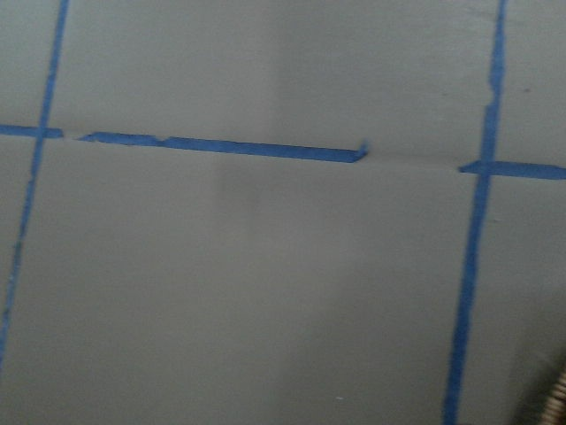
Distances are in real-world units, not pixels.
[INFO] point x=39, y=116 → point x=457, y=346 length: 420 millimetres
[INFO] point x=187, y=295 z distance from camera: 342 millimetres
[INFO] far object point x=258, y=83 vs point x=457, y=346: point x=258, y=83
